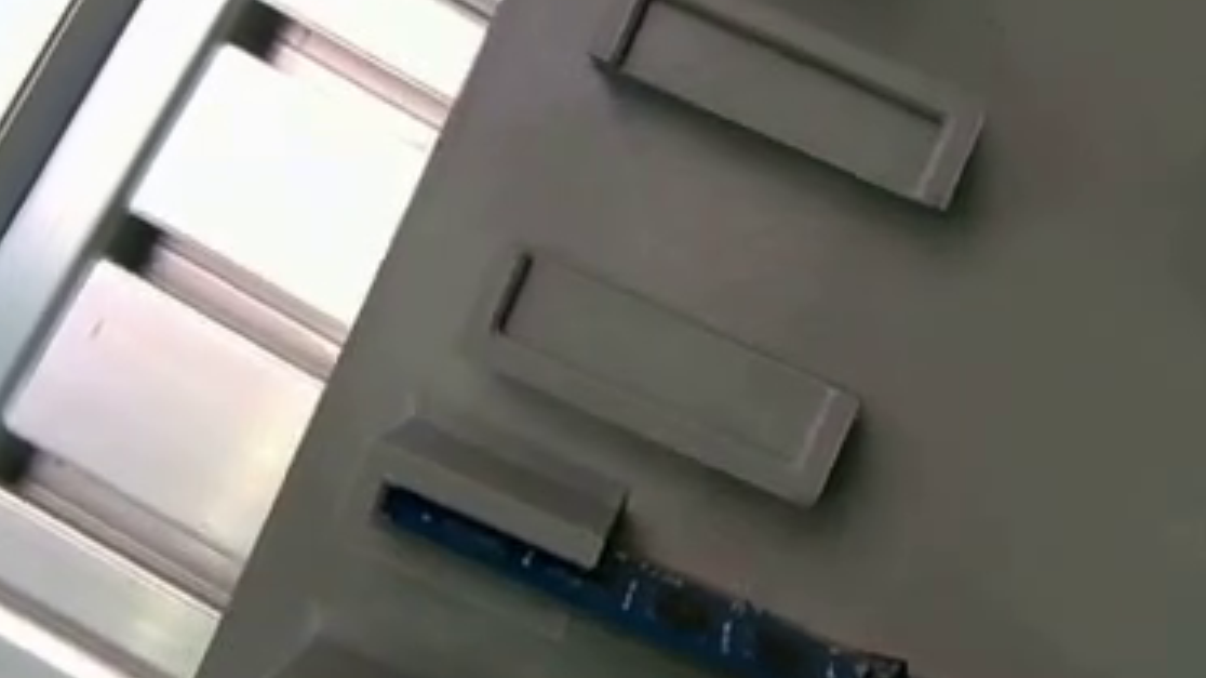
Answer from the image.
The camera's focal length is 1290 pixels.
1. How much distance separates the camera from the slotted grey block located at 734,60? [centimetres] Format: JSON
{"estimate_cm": 19.1}
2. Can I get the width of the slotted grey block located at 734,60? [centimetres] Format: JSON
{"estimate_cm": 1.8}
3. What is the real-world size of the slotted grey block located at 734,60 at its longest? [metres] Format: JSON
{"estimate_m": 0.056}
